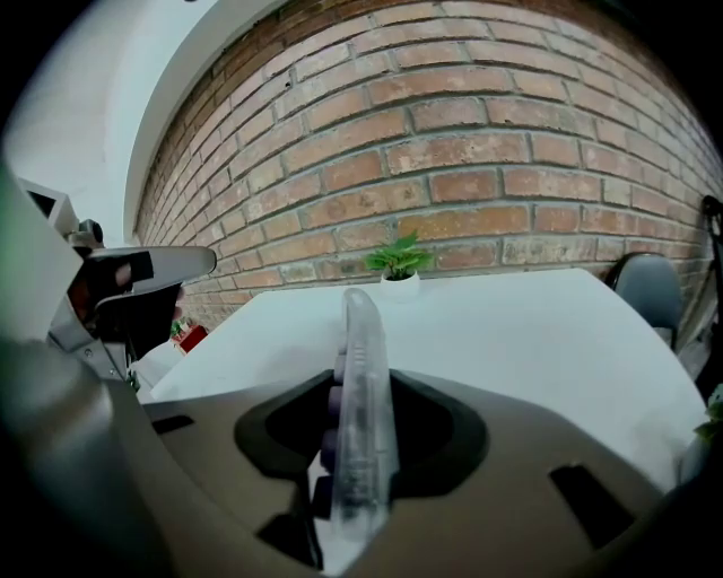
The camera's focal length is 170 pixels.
Range to the spot at pixel (312, 196)?
=> 29.3 cm
Say which is more distant from the camera: the spot at pixel (504, 374) or the spot at pixel (424, 268).
=> The spot at pixel (424, 268)
the depth at the spot at pixel (330, 260)?
=> 34.9 cm
Work out how far the spot at pixel (388, 165) is from the camera's viewpoint.
=> 23.3 cm
How far does the camera sit from the spot at pixel (336, 143)?
=> 23.4 cm
